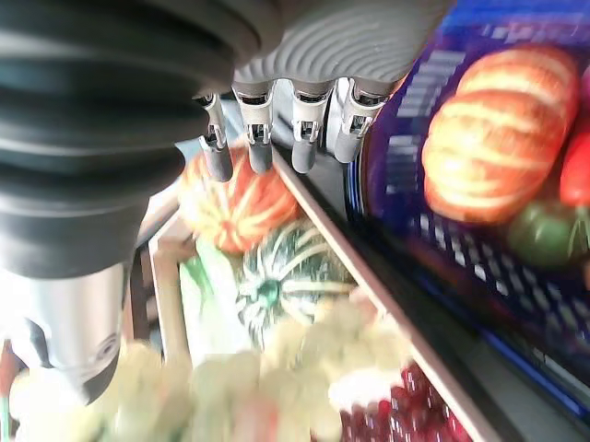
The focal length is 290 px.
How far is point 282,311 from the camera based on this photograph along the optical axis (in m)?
0.377

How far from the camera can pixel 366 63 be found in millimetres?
78

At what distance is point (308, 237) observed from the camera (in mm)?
393

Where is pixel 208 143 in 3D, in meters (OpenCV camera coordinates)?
(-0.043, -0.054, 0.171)

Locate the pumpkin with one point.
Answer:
(498,128)

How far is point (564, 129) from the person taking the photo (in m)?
0.234

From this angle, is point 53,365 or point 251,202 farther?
point 251,202

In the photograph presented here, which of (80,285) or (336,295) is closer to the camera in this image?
(80,285)

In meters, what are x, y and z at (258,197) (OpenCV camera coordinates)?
(-0.034, -0.056, 0.432)

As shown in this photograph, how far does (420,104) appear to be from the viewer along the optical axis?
0.380m

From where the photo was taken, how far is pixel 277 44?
6.0cm

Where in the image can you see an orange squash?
[234,198]

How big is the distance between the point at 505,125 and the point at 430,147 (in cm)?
6.4

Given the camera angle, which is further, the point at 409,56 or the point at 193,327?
the point at 193,327

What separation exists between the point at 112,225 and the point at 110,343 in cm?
3.7

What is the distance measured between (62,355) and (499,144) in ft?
1.015

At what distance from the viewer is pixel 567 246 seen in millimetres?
284

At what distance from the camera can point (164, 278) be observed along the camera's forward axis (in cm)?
58.5

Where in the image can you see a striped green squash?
[285, 281]

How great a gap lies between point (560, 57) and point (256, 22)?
0.304 m
